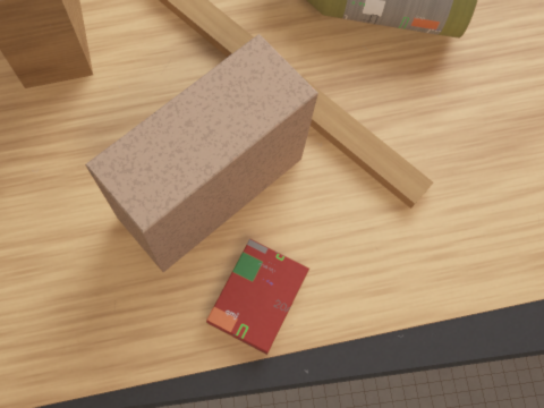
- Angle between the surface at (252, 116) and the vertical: 90 degrees
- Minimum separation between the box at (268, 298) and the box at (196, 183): 2 cm
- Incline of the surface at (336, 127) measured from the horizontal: 0 degrees
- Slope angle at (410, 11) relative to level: 73 degrees
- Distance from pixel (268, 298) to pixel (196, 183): 10 cm
